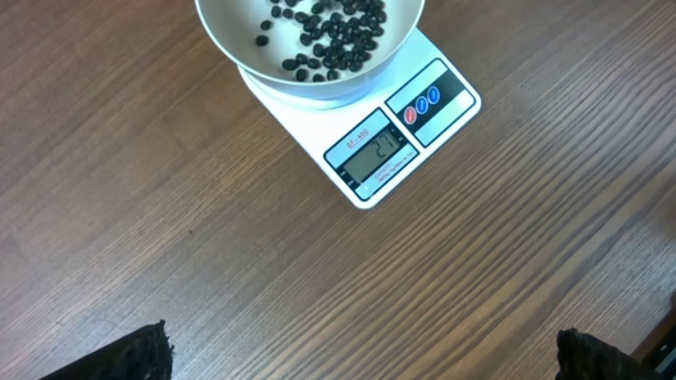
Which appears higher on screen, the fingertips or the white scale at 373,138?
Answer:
The white scale at 373,138
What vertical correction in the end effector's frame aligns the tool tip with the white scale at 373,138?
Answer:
1.5 in down
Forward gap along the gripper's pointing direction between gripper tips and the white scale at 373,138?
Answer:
Roughly 11.1 in
